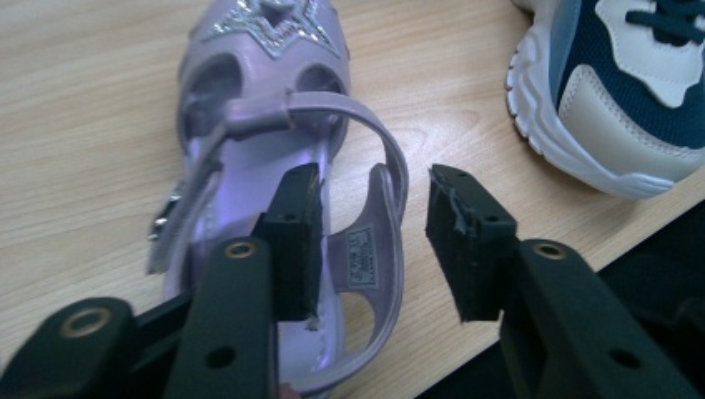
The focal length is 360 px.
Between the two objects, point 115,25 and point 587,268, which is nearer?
point 587,268

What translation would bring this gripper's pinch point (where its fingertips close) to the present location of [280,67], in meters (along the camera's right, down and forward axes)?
(-0.034, -0.047, 0.010)

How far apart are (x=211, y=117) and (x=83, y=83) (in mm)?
72

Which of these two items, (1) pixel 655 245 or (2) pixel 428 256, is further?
(1) pixel 655 245

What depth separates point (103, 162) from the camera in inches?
5.69

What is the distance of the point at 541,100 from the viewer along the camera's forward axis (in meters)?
0.19

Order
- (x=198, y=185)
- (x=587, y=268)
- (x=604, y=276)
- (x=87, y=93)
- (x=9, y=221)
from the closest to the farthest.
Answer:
(x=587, y=268)
(x=198, y=185)
(x=9, y=221)
(x=87, y=93)
(x=604, y=276)

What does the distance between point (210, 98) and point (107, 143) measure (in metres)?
0.05

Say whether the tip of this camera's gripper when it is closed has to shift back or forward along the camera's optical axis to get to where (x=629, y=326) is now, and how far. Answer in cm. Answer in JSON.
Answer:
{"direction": "back", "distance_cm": 5.7}

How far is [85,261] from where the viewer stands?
0.13m

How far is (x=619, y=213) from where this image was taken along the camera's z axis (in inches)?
7.69

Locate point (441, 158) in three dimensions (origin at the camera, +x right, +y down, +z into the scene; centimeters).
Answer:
(4.5, -2.1, 18.3)

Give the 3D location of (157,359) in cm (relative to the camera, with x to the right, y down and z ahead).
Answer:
(-3.3, 2.7, 6.1)

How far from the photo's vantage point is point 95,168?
0.14 meters

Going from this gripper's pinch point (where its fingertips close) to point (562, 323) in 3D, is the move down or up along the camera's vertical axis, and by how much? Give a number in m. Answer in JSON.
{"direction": "down", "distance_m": 0.017}

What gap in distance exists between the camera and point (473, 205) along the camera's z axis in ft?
0.27

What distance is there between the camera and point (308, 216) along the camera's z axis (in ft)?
0.27

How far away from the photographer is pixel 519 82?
8.00 inches

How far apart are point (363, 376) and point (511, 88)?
175 mm

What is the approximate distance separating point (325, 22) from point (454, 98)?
93 mm

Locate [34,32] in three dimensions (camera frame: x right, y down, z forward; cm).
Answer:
(-14.1, -7.4, 16.0)

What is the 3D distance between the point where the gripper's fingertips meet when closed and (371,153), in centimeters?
6.7

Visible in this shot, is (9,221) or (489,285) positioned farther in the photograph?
(9,221)

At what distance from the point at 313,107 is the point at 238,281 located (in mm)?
54

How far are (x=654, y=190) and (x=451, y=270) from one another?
139mm

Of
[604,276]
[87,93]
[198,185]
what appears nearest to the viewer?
[198,185]

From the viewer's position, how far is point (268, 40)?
0.12m
